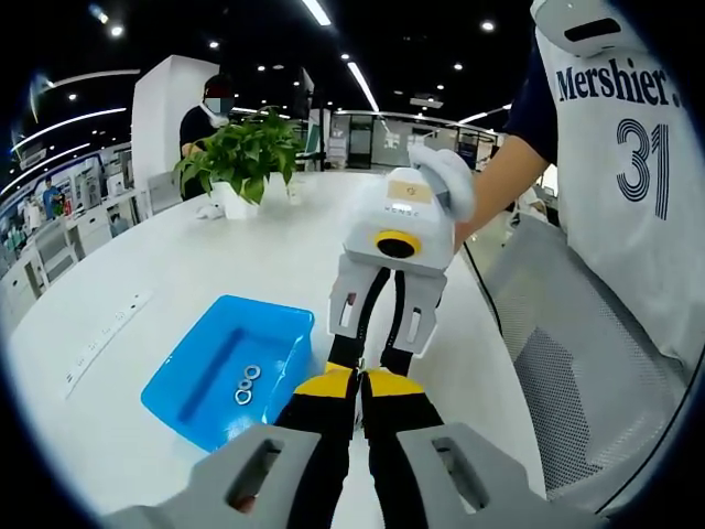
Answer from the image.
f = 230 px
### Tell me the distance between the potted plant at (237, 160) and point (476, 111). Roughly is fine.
237 inches

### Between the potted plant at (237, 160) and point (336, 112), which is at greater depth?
Point (336, 112)

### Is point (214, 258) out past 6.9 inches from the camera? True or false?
True

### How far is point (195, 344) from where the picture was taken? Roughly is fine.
8 inches

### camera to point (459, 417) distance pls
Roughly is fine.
7 inches

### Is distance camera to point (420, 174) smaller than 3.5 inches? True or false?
False

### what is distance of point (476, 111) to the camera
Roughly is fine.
165 inches

